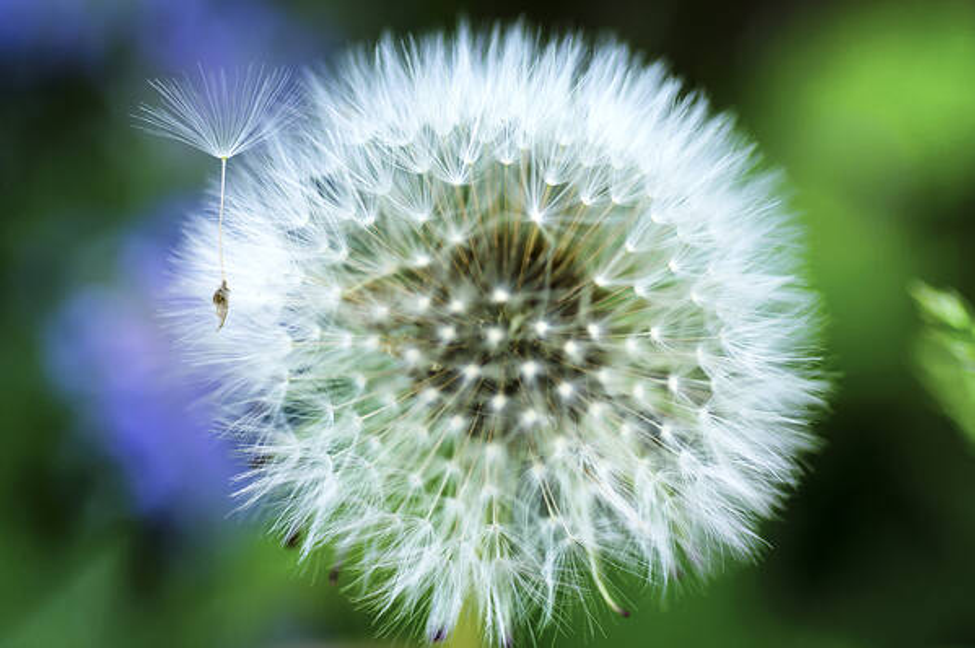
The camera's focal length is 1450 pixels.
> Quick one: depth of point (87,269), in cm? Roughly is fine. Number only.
11
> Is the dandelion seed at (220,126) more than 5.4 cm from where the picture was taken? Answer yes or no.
yes
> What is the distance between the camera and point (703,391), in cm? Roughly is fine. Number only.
9
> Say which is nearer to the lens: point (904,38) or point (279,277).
point (279,277)
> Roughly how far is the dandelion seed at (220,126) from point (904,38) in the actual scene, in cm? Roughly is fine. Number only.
6
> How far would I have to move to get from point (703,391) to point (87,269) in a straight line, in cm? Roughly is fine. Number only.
5
